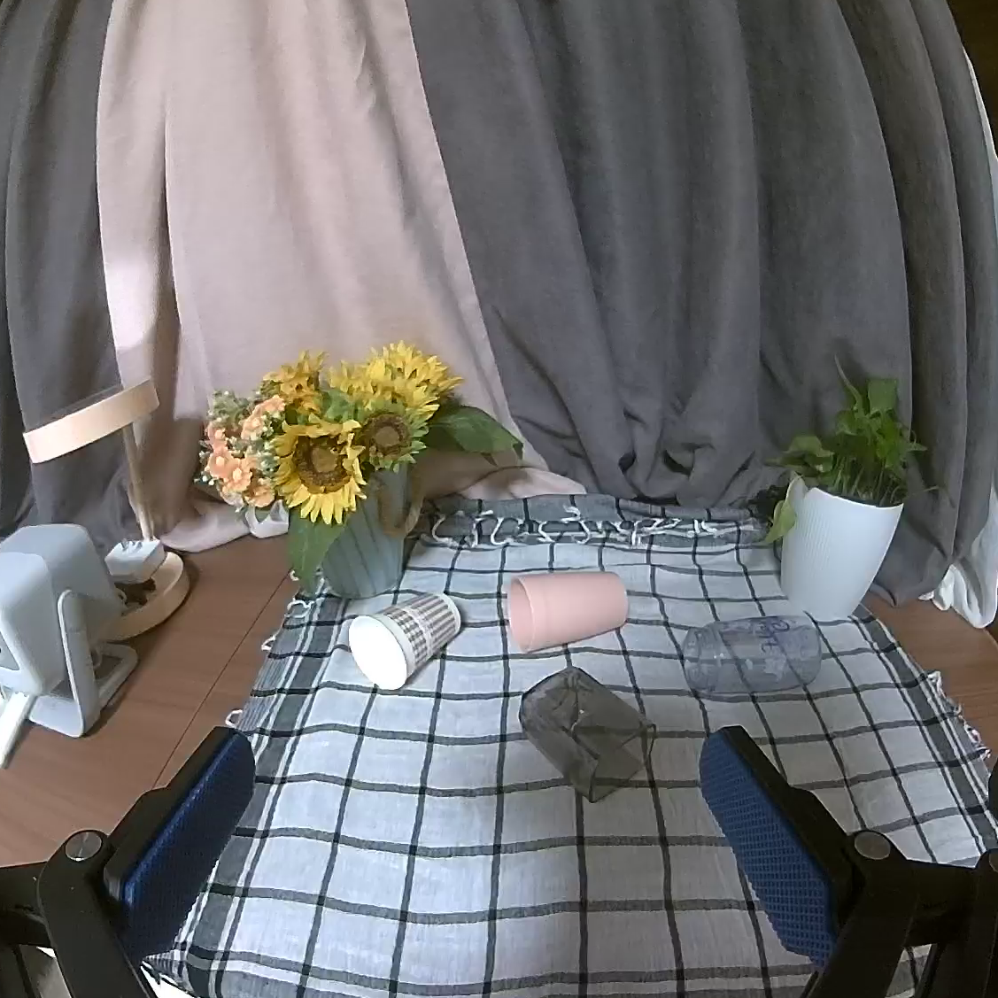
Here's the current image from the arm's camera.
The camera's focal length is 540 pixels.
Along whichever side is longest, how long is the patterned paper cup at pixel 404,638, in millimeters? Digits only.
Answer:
109
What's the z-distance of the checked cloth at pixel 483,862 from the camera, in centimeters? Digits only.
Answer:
34.7
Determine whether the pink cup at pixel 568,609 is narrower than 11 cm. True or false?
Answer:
true
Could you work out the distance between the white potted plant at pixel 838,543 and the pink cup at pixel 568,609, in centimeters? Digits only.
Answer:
30.4
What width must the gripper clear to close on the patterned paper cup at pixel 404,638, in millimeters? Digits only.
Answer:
65
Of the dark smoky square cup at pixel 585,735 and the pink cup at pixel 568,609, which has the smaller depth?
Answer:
dark smoky square cup
